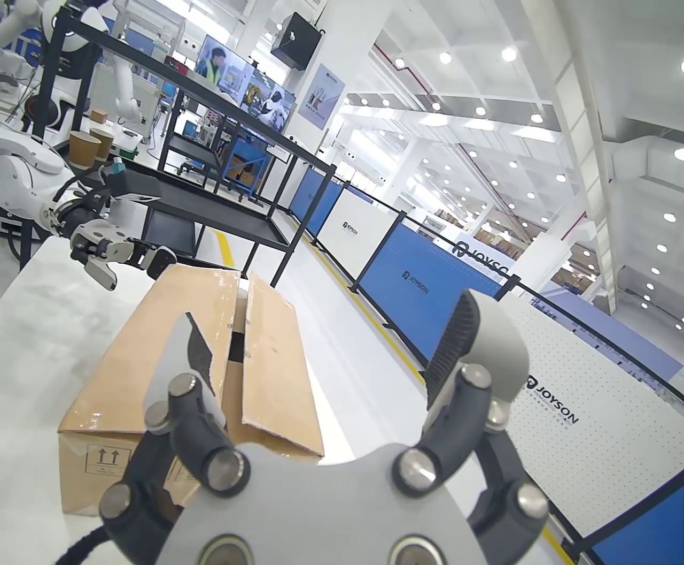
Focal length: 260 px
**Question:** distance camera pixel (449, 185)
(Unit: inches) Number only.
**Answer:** 222.6

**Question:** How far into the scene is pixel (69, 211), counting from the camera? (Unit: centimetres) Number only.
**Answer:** 34.4

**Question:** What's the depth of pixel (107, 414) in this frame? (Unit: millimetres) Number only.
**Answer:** 211

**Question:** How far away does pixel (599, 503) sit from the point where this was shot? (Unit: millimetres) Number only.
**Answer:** 1379

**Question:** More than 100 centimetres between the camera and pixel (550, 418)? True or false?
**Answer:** True.

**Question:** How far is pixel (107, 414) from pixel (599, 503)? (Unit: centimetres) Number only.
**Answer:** 245.7

